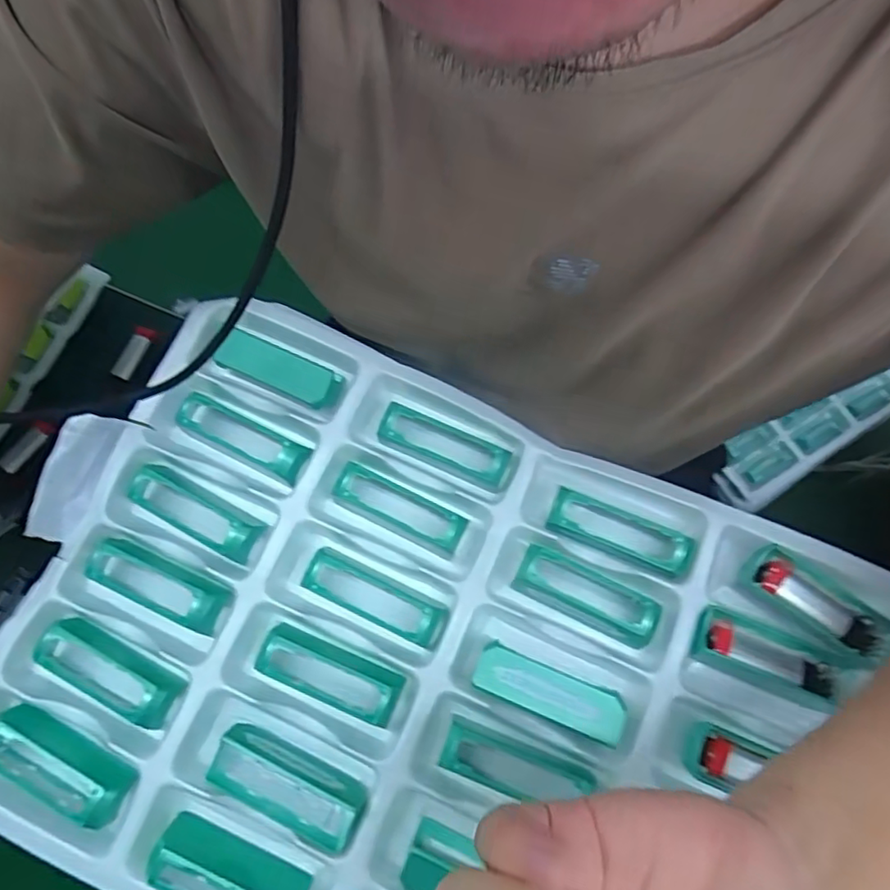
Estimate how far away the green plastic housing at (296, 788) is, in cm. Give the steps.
Edge pixels: (217, 749), (357, 823)
Physical span ≈ 8.2 cm
Span in the image = √((357 − 217)² + (823 − 749)²) = 158 px
Focal length ≈ 600 px
Depth = focal length × physical span / span in the image = 600 × 8.2 / 158 = 31.1 cm
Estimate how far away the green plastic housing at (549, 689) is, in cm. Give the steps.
Edge pixels: (476, 663), (624, 727)
Physical span ≈ 8.6 cm
Span in the image = √((624 − 476)² + (727 − 663)²) = 161 px
Depth = focal length × physical span / span in the image = 600 × 8.6 / 161 = 32.0 cm
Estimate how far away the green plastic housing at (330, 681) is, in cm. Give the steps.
Edge pixels: (263, 645), (395, 704)
Physical span ≈ 7.7 cm
Span in the image = √((395 − 263)² + (704 − 645)²) = 145 px
Depth = focal length × physical span / span in the image = 600 × 7.7 / 145 = 31.9 cm
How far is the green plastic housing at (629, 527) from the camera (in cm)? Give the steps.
Edge pixels: (552, 506), (690, 561)
Physical span ≈ 8.3 cm
Span in the image = √((690 − 552)² + (561 − 506)²) = 149 px
Depth = focal length × physical span / span in the image = 600 × 8.3 / 149 = 33.4 cm
